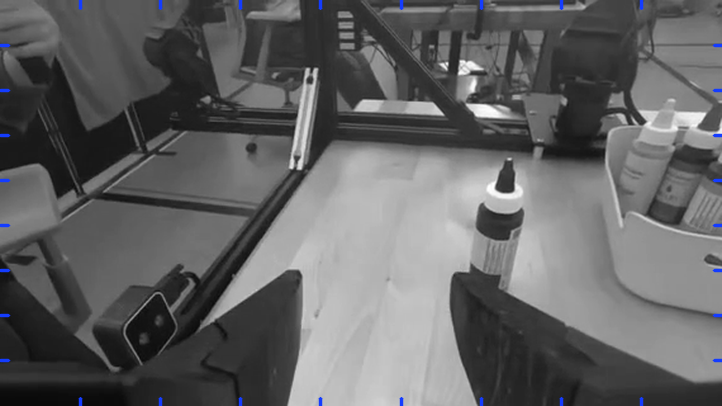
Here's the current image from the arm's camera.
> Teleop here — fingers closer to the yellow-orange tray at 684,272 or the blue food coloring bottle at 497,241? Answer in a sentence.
My pick is the blue food coloring bottle.
